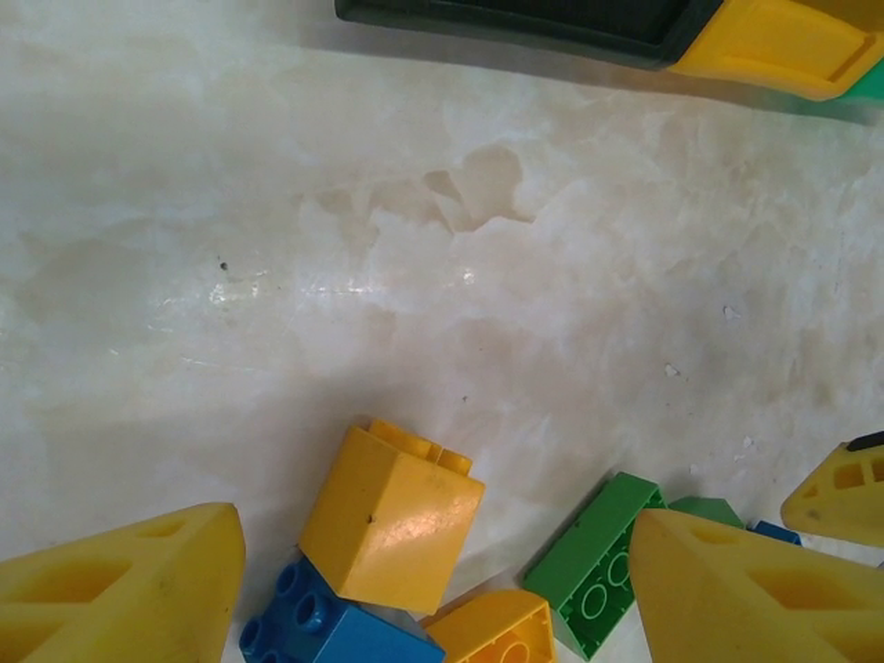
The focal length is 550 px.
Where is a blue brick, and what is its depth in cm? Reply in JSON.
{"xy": [308, 625], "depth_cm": 13.3}
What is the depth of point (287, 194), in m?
0.149
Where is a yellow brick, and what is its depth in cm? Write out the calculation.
Position in the image: (394, 511)
Opposite edges: (357, 600), (426, 441)
Size in pixels = sqrt((426 - 357)^2 + (600 - 441)^2) = 173 px
Actual size: about 4.3 cm
Distance from the camera = focal length * actual size / size in pixels = 550 * 4.3 / 173 = 13.7 cm
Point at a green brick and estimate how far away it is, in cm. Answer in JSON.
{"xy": [582, 573], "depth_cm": 19.3}
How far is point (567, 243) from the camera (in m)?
0.206
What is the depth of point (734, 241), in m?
0.265
